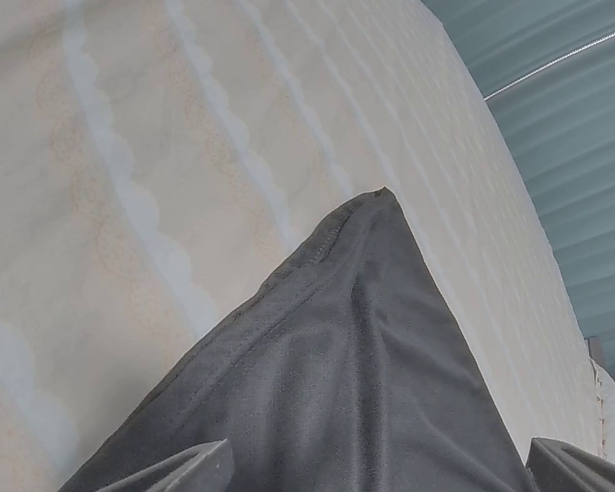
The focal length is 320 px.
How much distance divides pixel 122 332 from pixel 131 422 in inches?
1.43

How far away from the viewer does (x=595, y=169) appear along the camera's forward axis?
1.04 meters

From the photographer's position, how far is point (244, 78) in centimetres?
22.9

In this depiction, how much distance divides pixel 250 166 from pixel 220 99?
0.05 metres

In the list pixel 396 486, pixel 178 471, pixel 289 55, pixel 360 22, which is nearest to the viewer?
pixel 178 471

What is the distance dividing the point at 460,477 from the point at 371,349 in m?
0.15

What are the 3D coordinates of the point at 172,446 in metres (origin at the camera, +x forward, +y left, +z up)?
(0.113, 0.057, -0.076)

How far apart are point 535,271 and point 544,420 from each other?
38.9cm

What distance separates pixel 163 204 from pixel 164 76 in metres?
0.09

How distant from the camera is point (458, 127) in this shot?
0.58 meters

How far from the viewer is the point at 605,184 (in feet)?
3.37

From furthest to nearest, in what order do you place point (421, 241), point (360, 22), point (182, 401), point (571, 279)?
point (571, 279), point (360, 22), point (421, 241), point (182, 401)

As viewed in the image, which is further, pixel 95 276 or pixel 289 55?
pixel 289 55

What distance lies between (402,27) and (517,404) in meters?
0.73

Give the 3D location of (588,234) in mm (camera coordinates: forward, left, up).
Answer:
(1136, -1259, 92)

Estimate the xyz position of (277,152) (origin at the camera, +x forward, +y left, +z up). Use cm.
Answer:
(22.5, 2.2, 6.4)

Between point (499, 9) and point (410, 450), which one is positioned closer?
point (410, 450)

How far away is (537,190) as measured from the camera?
1240 mm

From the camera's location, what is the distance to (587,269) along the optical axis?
117.6cm

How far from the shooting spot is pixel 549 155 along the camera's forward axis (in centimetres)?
116.2

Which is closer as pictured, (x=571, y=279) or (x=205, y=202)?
(x=205, y=202)

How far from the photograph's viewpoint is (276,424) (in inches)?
5.58

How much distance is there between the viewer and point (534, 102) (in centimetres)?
113.4
